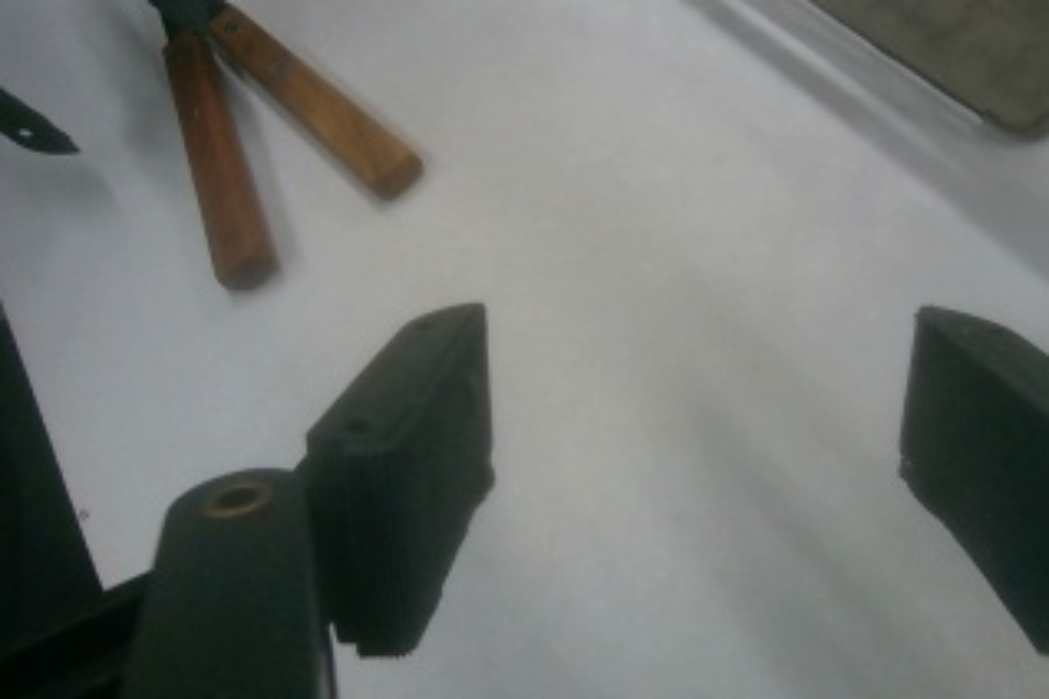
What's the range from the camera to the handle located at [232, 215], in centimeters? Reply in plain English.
From the viewpoint of this photo, the handle located at [232, 215] is 19.9 centimeters away.
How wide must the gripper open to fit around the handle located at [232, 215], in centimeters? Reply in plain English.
The real-world width of the handle located at [232, 215] is close to 1.5 centimeters.
